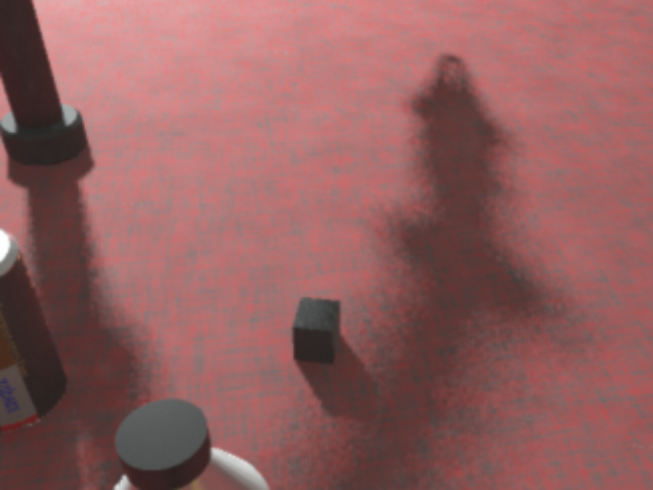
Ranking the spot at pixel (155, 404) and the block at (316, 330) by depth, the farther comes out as the block at (316, 330).
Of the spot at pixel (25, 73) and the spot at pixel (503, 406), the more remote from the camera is the spot at pixel (25, 73).
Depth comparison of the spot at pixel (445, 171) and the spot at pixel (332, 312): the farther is the spot at pixel (445, 171).
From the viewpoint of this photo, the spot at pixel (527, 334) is 533 mm away.
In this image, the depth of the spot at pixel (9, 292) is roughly 424 mm.
